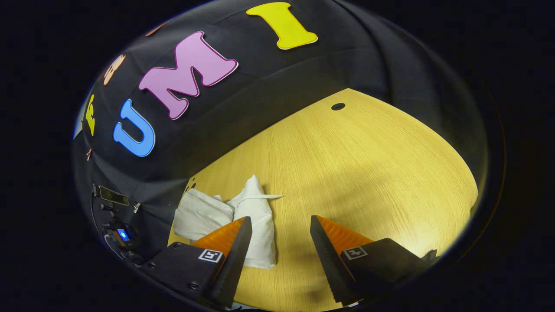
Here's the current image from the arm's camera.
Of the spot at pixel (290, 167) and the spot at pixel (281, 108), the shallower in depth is the spot at pixel (290, 167).
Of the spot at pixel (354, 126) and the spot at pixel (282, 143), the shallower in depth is the spot at pixel (354, 126).
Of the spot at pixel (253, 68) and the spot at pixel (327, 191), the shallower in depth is the spot at pixel (327, 191).
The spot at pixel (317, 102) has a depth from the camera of 585 millimetres.
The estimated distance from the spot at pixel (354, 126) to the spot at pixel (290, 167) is 237 millimetres.
